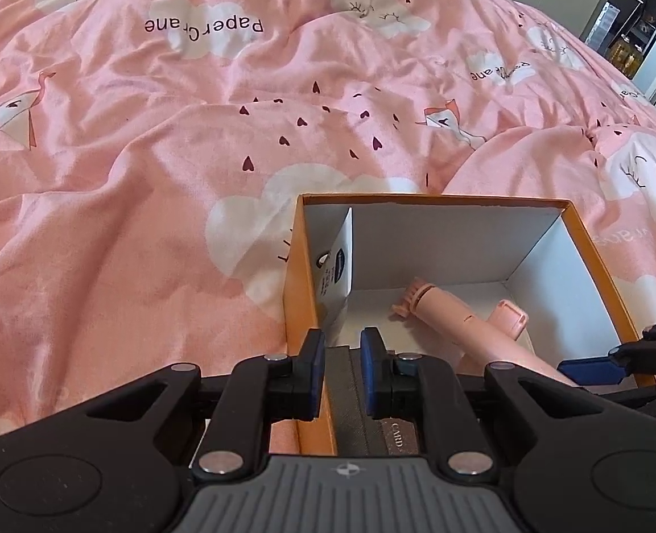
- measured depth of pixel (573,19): 186.6 cm
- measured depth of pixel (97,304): 27.4 cm
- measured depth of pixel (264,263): 33.7 cm
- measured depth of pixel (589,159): 51.1 cm
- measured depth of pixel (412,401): 10.0 cm
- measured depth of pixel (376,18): 68.4 cm
